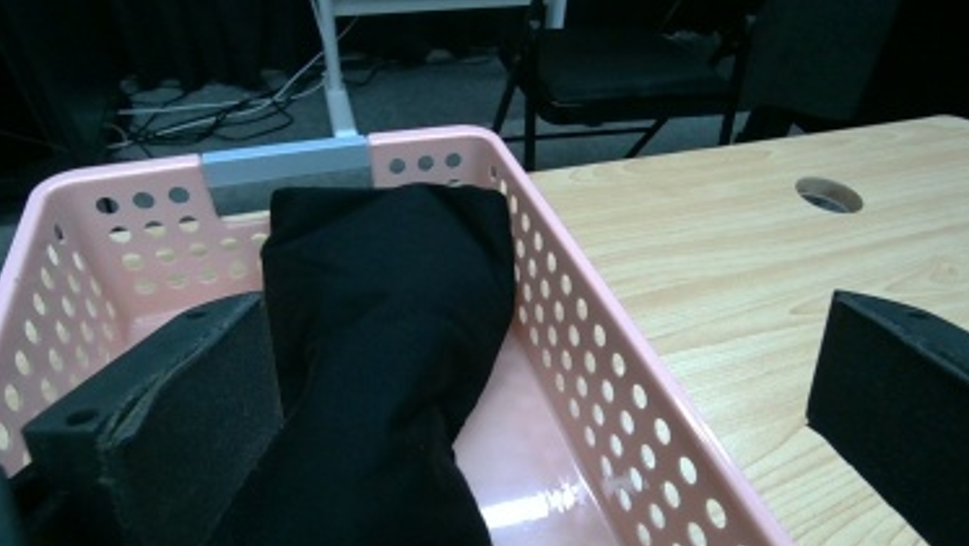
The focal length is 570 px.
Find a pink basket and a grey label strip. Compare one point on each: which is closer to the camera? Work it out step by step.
Pink basket: pixel (622, 401), depth ≈ 20.9 cm
Grey label strip: pixel (287, 167), depth ≈ 27.7 cm
Depths: 20.9 < 27.7
Answer: pink basket
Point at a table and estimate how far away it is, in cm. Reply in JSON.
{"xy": [749, 258], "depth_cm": 37.1}
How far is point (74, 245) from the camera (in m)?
0.251
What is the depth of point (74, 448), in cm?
5.7
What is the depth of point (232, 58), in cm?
186.0
